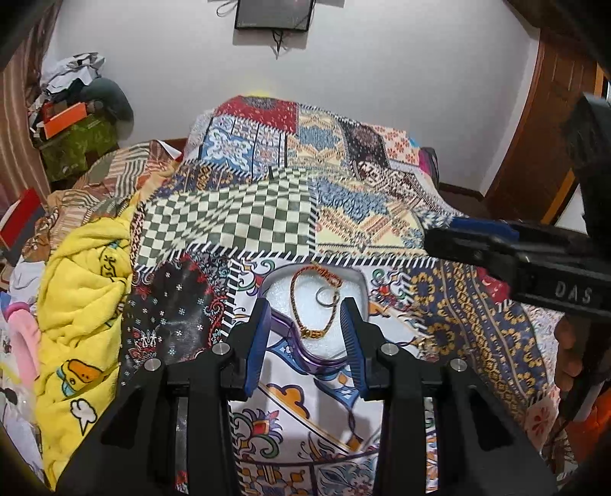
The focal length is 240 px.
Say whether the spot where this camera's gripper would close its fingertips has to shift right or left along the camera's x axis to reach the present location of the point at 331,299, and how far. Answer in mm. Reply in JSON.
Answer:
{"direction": "right", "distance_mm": 22}

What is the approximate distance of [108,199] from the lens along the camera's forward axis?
0.541m

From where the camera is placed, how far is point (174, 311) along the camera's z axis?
0.641 ft

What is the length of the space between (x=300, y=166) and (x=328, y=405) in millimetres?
498

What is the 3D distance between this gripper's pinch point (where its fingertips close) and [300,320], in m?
0.060

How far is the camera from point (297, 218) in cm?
28.3

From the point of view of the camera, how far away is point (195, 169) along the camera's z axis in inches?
16.53

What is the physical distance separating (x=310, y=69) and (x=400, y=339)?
55.63 inches

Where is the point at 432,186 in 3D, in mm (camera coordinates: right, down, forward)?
(417, -197, 678)

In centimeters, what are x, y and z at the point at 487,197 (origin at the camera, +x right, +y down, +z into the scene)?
(172.2, -46.1, 170.5)

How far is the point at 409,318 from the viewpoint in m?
0.231

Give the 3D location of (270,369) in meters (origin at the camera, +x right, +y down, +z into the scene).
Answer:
(-0.029, 0.101, 0.172)

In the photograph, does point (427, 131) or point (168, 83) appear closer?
point (168, 83)

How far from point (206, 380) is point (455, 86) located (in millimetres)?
1912

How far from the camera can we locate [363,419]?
14.2 cm

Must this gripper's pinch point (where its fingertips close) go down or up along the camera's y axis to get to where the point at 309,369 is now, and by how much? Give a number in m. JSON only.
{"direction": "down", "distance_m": 0.066}

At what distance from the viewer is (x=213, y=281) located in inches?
8.79

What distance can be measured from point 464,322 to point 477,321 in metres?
0.031

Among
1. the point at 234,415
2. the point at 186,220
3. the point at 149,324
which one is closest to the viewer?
the point at 234,415

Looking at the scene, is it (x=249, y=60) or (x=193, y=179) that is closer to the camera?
(x=193, y=179)

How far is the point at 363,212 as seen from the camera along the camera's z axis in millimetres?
307

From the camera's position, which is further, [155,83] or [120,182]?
[155,83]

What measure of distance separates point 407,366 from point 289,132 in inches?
25.77

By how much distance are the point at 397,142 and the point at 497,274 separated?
2.477 feet

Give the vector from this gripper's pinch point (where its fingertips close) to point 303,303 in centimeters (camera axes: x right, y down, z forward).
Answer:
(-0.3, 1.5, 6.8)

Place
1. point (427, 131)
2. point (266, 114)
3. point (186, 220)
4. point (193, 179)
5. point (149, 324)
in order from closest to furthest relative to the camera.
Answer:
point (149, 324) → point (186, 220) → point (193, 179) → point (266, 114) → point (427, 131)

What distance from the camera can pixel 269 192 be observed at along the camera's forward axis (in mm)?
301
